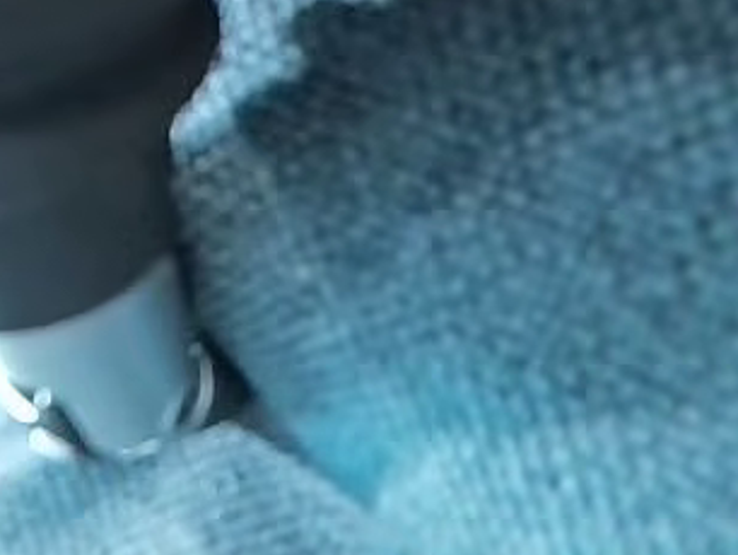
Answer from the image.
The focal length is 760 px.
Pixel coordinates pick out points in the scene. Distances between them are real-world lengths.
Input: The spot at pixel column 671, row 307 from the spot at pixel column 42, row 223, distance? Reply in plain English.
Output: My estimate is 5.5 cm.
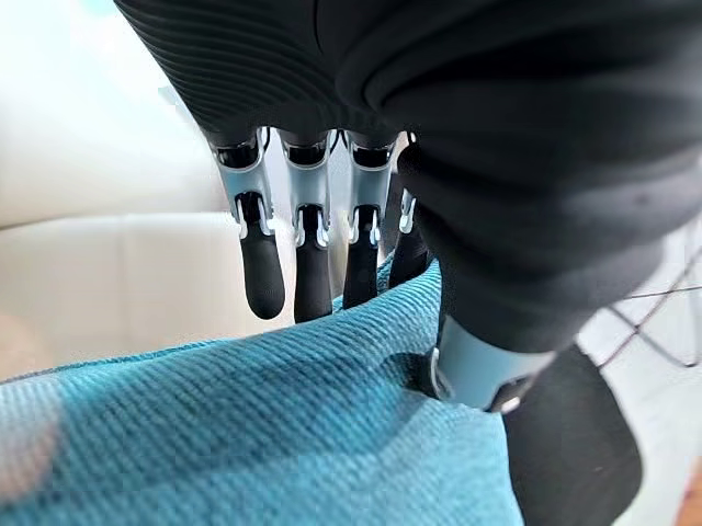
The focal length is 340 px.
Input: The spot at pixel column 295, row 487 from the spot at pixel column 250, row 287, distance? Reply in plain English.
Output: My estimate is 10.3 cm.
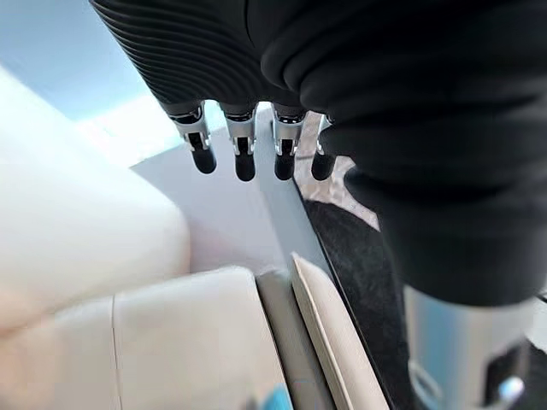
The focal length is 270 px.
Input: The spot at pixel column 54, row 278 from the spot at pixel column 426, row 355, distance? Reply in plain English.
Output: My estimate is 23.3 cm.
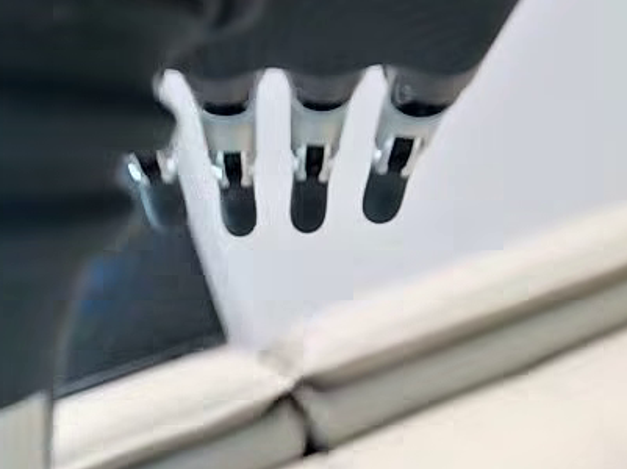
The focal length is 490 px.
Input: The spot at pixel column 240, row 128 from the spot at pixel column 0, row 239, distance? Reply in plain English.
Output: My estimate is 11.1 cm.
